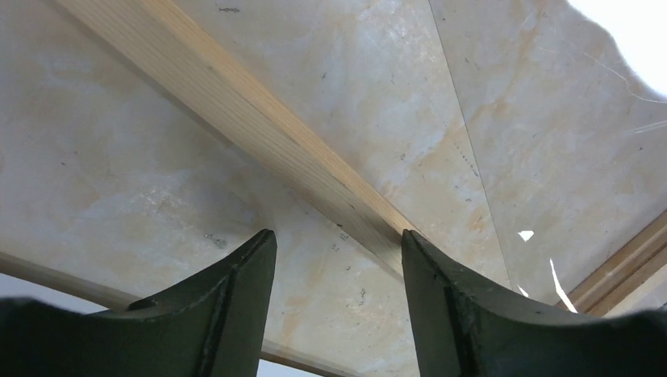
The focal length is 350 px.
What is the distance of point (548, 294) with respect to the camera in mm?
229

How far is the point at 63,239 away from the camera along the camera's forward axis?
0.438 ft

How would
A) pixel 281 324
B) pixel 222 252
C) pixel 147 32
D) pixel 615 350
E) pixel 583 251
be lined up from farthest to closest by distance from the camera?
pixel 583 251 → pixel 281 324 → pixel 222 252 → pixel 147 32 → pixel 615 350

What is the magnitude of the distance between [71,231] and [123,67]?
6.7 cm

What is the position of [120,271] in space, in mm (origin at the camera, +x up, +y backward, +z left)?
(-34, -145, 89)

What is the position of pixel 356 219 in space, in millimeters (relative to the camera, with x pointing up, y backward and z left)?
(-14, -156, -10)

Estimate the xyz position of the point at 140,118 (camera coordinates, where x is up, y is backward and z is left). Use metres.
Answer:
(0.025, -0.123, 0.068)

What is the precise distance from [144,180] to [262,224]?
49 millimetres

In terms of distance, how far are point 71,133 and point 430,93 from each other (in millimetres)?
136

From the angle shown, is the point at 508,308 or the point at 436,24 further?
the point at 436,24

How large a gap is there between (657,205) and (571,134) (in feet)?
0.337

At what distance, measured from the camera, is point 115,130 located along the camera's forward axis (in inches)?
4.83

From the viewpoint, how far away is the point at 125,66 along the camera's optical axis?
11.6cm

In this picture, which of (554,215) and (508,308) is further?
(554,215)

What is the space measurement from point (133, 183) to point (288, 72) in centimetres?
7.2

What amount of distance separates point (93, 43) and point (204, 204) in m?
0.066

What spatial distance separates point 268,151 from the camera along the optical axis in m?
0.132

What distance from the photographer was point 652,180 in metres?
0.208

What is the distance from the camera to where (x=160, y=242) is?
0.473 ft

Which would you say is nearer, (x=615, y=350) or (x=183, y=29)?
(x=615, y=350)

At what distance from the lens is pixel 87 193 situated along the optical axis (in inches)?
5.08

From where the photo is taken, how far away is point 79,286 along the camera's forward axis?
0.143 meters

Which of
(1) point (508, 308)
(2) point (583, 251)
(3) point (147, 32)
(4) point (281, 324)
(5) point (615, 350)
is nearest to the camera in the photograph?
(5) point (615, 350)
